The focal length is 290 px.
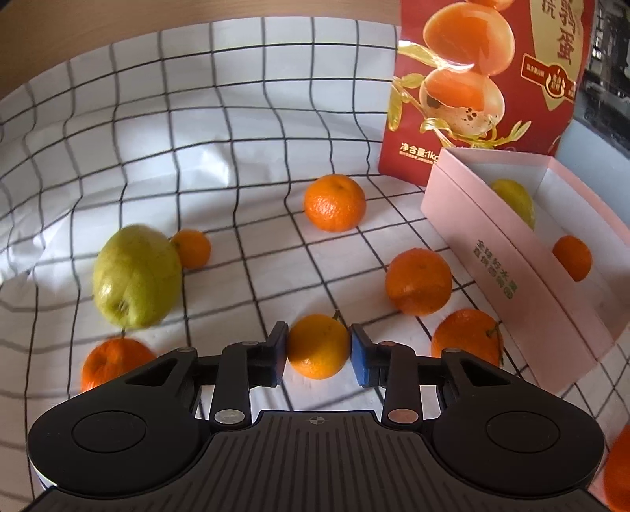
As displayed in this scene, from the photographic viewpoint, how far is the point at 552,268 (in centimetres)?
13.1

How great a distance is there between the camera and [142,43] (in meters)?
0.172

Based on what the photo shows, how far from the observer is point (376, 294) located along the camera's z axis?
193mm

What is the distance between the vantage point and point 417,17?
17.7 centimetres

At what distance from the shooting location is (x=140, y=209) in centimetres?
19.1

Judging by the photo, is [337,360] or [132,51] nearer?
[337,360]

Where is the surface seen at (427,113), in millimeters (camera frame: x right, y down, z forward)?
(105, -138, 238)

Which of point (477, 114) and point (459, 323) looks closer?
point (459, 323)

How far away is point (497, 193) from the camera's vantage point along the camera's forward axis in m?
0.200

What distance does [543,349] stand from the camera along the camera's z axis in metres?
0.139

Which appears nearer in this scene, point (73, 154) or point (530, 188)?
point (73, 154)

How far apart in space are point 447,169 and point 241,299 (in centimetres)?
18.4

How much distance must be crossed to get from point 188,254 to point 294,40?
213mm

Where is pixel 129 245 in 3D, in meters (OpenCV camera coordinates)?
(-0.102, -0.008, 0.139)

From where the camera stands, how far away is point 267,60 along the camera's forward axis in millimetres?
226

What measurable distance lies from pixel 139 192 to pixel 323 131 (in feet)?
0.557

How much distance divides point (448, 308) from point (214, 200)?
189mm

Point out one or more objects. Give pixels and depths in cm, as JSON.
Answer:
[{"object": "pink box", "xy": [508, 252], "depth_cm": 16.5}]
